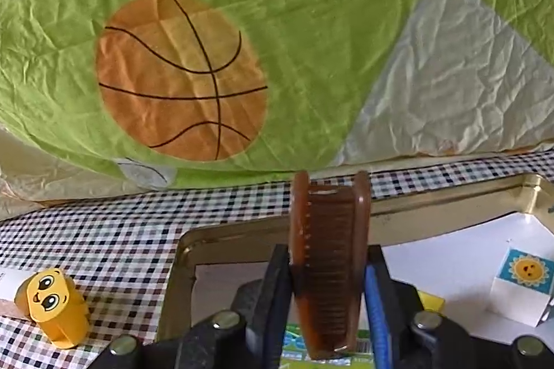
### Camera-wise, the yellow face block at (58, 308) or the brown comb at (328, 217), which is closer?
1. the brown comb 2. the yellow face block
1. the brown comb

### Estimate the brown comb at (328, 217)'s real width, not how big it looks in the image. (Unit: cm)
2.4 centimetres.

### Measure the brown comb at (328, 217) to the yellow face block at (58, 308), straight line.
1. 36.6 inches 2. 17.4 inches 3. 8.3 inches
3. 8.3 inches

